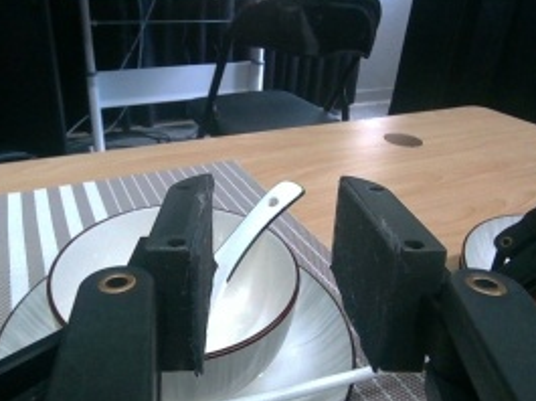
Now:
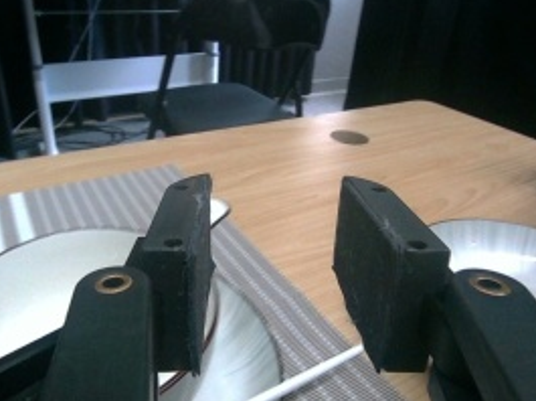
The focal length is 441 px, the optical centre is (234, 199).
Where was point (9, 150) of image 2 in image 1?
[62, 153]
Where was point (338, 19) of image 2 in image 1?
[385, 28]
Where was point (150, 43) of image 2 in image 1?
[198, 52]
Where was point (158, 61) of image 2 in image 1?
[206, 69]
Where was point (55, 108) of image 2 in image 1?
[105, 113]
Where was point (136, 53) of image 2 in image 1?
[184, 61]
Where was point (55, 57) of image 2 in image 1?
[107, 65]
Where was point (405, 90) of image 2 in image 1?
[454, 99]
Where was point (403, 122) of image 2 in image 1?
[457, 126]
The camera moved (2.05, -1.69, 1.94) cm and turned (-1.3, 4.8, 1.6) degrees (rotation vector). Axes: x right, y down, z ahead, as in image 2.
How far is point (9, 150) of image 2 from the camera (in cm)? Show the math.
Match in image 1: (62, 153)
Lens distortion: small
Without the rotation = (62, 153) rotated by (1.3, -4.8, -1.6) degrees = (16, 146)
Shift in x = 16 - 9 = 7 px, too small to triangulate
Depth ≈ 157.7 cm
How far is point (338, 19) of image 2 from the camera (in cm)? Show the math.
Match in image 1: (385, 28)
Lens distortion: small
Without the rotation = (385, 28) rotated by (1.3, -4.8, -1.6) degrees = (341, 17)
Shift in x = 341 - 338 = 3 px, too small to triangulate
Depth ≈ 265.5 cm
